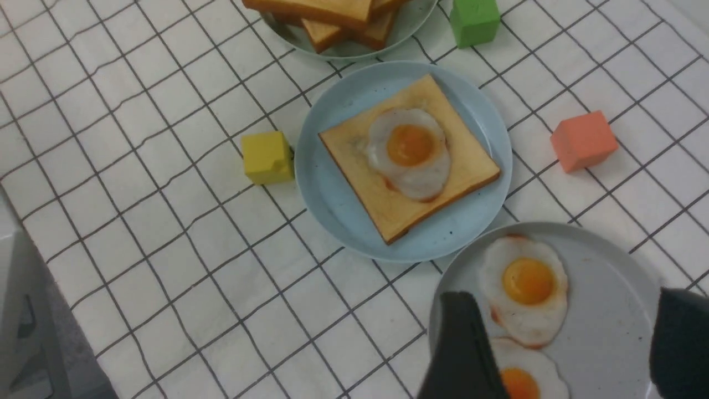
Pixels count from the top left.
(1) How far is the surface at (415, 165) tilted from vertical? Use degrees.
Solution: approx. 81°
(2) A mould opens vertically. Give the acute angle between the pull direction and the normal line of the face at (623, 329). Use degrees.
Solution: approx. 2°
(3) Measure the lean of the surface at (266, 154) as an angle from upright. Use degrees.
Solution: approx. 87°
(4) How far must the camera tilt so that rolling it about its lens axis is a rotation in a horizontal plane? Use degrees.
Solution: approx. 19°
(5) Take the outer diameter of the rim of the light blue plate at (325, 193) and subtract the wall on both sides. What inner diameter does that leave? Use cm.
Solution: approx. 17.8 centimetres
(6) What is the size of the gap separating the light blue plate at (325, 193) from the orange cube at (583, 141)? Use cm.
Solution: approx. 3.7 centimetres
